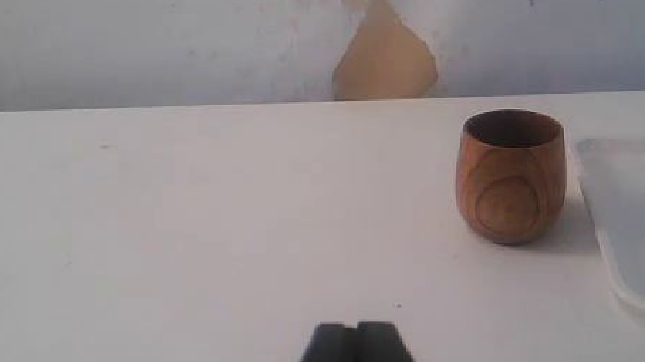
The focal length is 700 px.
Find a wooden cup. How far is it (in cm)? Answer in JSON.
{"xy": [512, 173], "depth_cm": 38.8}
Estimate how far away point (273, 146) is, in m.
0.56
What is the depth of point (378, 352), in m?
0.10
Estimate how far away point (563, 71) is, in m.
0.63
